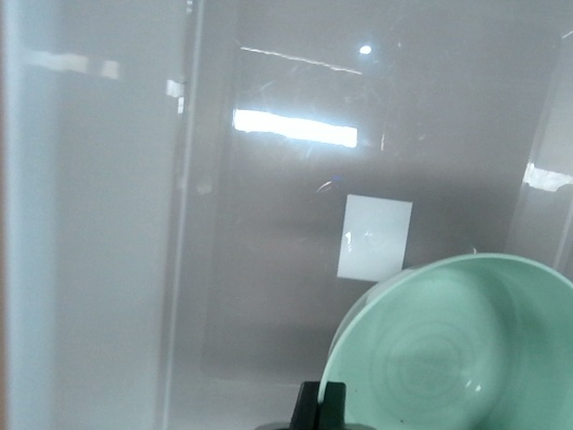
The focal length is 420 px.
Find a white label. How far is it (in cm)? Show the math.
Position in the image: (372, 239)
Endpoints: (369, 281), (380, 198)
Apparent size = √((380 − 369)² + (281 − 198)²) = 84 px
Real size ≈ 4.6 cm
Depth = focal length × real size ÷ apparent size = 420 × 4.6 ÷ 84 = 23.0 cm
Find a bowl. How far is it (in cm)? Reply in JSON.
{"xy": [486, 373], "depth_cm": 22.3}
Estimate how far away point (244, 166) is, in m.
0.22
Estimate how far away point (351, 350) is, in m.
0.21
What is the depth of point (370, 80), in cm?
21.1
